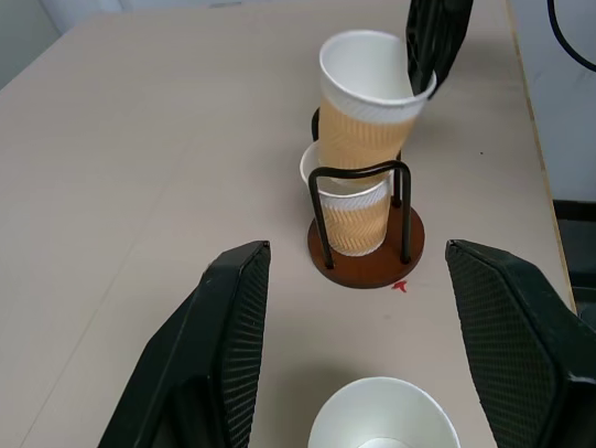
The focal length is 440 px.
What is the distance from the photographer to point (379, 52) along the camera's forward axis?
0.286 m

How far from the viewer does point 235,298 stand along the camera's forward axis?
0.073m

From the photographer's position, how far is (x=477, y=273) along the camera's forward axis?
0.275 feet

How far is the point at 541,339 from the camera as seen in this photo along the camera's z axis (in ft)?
0.201

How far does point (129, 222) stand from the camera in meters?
0.447

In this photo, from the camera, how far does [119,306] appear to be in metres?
0.383

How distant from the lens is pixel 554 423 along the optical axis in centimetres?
6.0

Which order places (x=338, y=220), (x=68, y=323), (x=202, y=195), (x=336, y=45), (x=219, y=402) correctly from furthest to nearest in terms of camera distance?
(x=202, y=195) → (x=68, y=323) → (x=338, y=220) → (x=336, y=45) → (x=219, y=402)

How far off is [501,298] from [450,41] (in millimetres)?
227

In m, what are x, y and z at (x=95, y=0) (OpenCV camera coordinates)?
(-0.430, -0.475, 0.924)

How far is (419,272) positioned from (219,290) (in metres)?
0.304

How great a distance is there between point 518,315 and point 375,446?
0.809 ft

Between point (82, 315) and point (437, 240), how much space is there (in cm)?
31.6

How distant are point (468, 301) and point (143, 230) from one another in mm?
394

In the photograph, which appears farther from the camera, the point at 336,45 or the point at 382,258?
the point at 382,258

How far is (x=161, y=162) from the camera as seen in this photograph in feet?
1.640

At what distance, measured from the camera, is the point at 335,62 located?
0.283 meters

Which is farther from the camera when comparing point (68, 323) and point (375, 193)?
point (68, 323)

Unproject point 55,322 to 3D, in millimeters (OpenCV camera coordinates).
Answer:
(-212, 86, 383)

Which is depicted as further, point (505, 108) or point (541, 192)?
point (505, 108)

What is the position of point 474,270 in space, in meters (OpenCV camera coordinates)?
(0.035, 0.009, 0.086)

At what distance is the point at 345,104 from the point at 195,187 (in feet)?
0.817

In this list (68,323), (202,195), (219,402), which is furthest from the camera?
(202,195)
